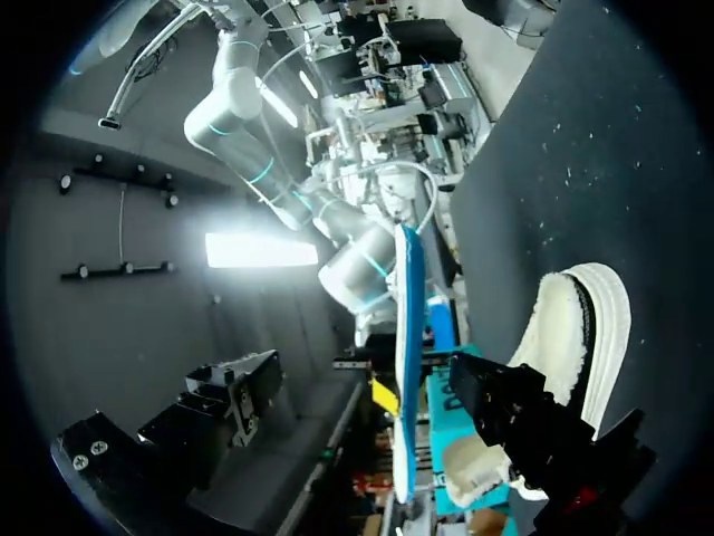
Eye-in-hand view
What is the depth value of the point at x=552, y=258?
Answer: 17.9 cm.
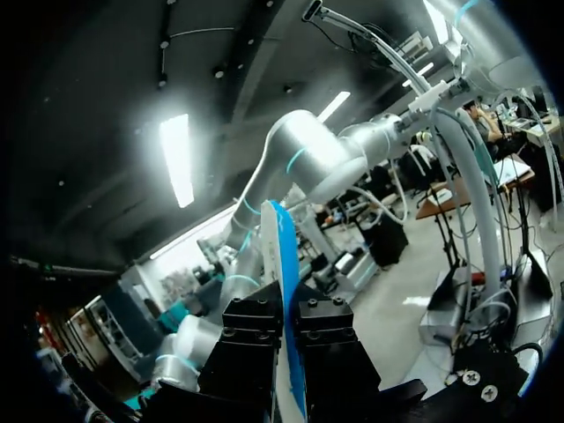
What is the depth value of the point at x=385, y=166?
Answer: 397.1 cm.
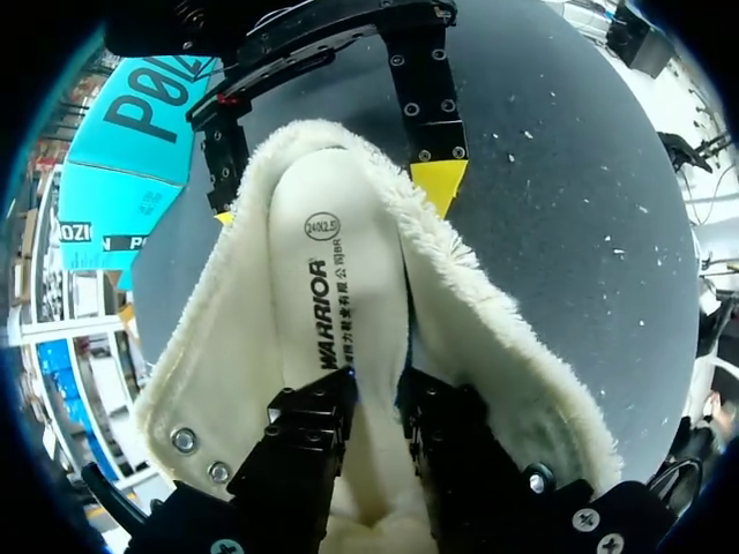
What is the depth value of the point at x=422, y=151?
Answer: 7.4 cm.
